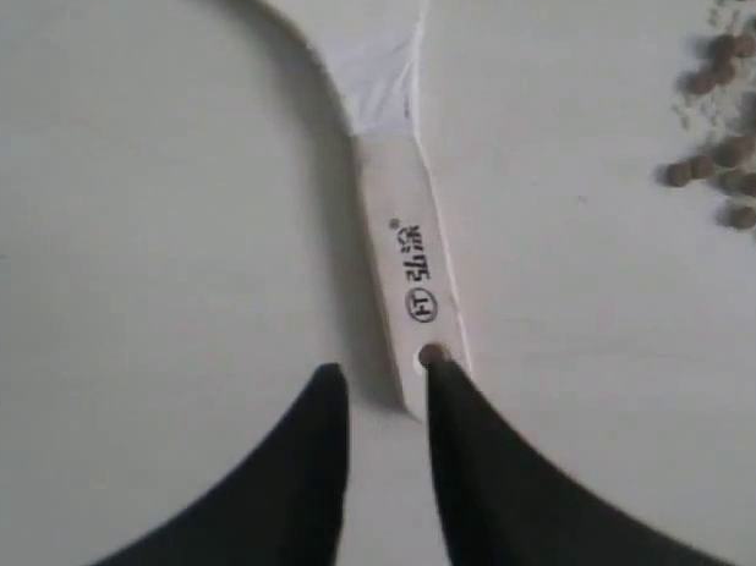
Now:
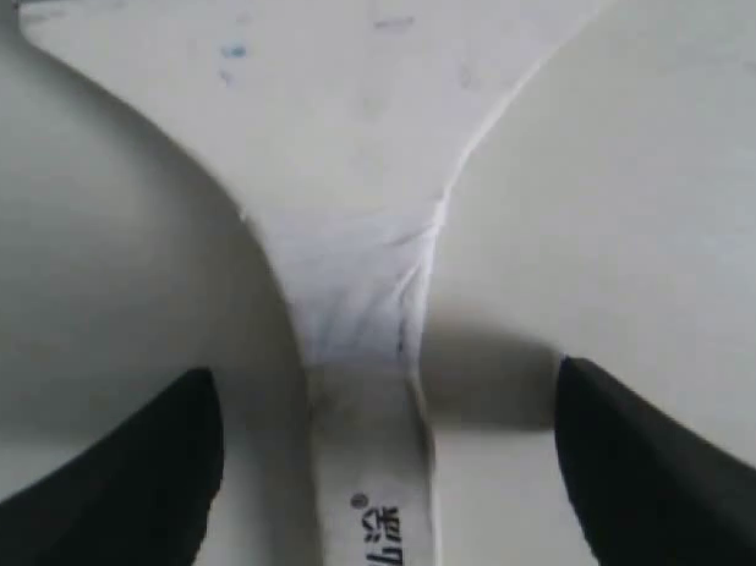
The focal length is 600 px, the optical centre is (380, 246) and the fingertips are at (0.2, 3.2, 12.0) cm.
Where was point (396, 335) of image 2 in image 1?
[403, 106]
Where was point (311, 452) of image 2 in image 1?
[361, 196]
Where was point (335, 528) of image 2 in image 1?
[382, 245]
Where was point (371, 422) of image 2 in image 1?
[394, 168]
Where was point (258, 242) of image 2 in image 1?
[317, 61]
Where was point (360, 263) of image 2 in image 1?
[376, 64]
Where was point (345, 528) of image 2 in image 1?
[388, 244]
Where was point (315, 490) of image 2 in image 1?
[366, 220]
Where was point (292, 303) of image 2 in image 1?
[341, 93]
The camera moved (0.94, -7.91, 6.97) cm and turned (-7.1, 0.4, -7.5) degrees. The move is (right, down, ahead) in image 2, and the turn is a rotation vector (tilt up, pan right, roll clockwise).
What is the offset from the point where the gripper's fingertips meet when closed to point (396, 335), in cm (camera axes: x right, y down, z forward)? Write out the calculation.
In image 1: (403, 106)
Lens distortion: small
With the camera's turn undone = (403, 106) rotated by (7.1, -0.4, 7.5) degrees = (423, 29)
Shift in y = 29 − 335 = -306 px
Pixels from centre = 29 − 246 = -217 px
Depth = (focal length × move down − pixels from centre × move ahead) ÷ shift = (600 × (-7.91) − (-217) × 6.97) ÷ (-306) = (-4746 − (-1512.49)) ÷ (-306) = -3233.51 ÷ (-306) = 10.6 cm
Right of the camera = (x − centre x) × depth ÷ focal length = (396 − 380) × 10.6 ÷ 600 = 0.3 cm
Down from the camera = (y − centre y) × depth ÷ focal length = (335 − 246) × 10.6 ÷ 600 = 1.6 cm
Offset = (right, down, depth) − fingertips = (0.3, 1.6, 10.6) − (0.2, 3.2, 12.0) = (0.1, -1.6, -1.4) cm
Is that point where the fingertips would close? no
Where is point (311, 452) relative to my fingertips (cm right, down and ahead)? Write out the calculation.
In image 1: (361, 196)
Lens distortion: small
With the camera's turn undone = (361, 196) rotated by (7.1, -0.4, 7.5) degrees = (368, 118)
Shift in y = 118 − 452 = -334 px
Pixels from centre = 118 − 246 = -128 px
Depth = (focal length × move down − pixels from centre × move ahead) ÷ shift = (600 × (-7.91) − (-128) × 6.97) ÷ (-334) = (-4746 − (-892.16)) ÷ (-334) = -3853.84 ÷ (-334) = 11.5 cm
Right of the camera = (x − centre x) × depth ÷ focal length = (311 − 380) × 11.5 ÷ 600 = -1.3 cm
Down from the camera = (y − centre y) × depth ÷ focal length = (452 − 246) × 11.5 ÷ 600 = 3.9 cm
Offset = (right, down, depth) − fingertips = (-1.3, 3.9, 11.5) − (0.2, 3.2, 12.0) = (-1.5, 0.7, -0.5) cm
Is that point where the fingertips would close? yes
